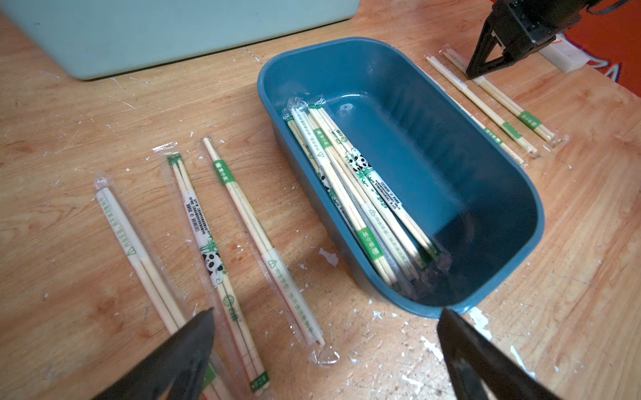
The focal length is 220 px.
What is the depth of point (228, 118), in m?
0.252
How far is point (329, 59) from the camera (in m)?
0.243
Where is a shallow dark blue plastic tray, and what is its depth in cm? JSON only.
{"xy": [466, 192], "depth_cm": 23.0}
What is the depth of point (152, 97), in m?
0.250
